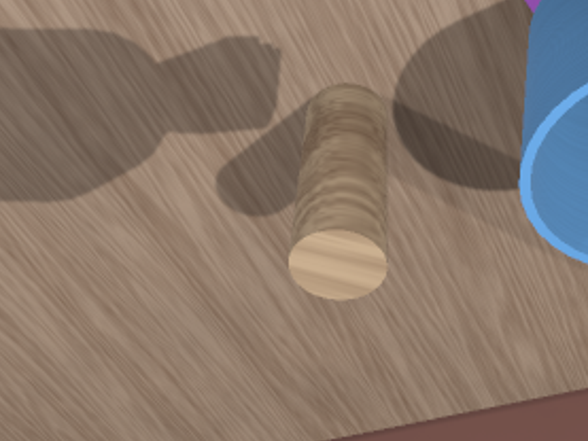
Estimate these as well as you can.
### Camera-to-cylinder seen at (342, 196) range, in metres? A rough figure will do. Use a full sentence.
In camera coordinates, the cylinder seen at (342, 196) has a depth of 0.28 meters.

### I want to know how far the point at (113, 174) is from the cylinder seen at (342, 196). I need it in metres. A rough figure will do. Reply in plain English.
Straight-line distance, the point at (113, 174) to the cylinder seen at (342, 196): 0.13 meters.

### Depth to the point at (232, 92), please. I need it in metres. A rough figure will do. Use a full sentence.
The point at (232, 92) sits 0.33 meters from the camera.

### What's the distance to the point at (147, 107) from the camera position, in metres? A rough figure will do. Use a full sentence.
The camera is separated from the point at (147, 107) by 0.34 meters.

